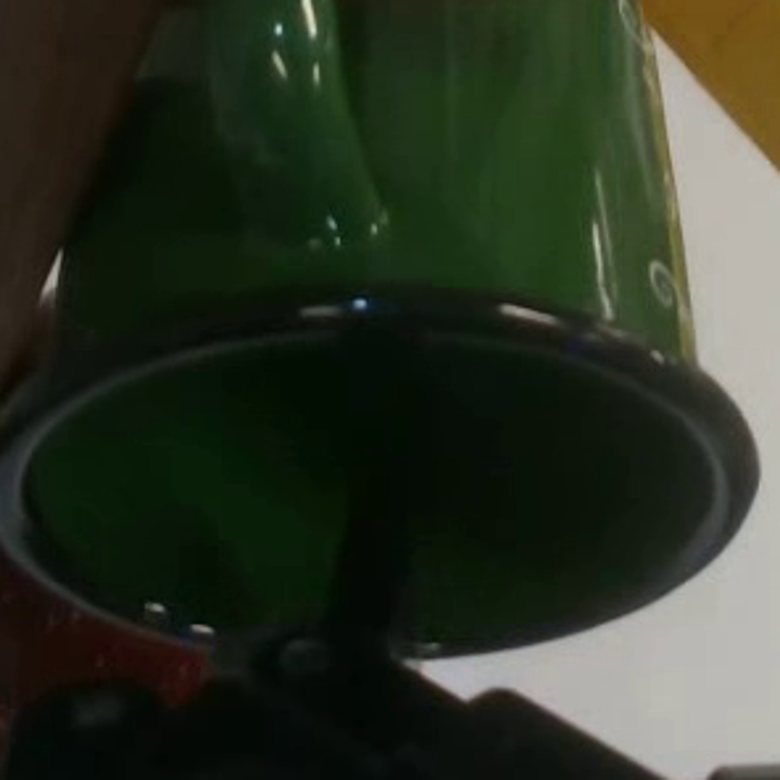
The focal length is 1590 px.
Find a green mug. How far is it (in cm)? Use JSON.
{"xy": [372, 272], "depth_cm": 16.6}
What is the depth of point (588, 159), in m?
0.19
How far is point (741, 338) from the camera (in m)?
0.53
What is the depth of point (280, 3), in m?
0.15
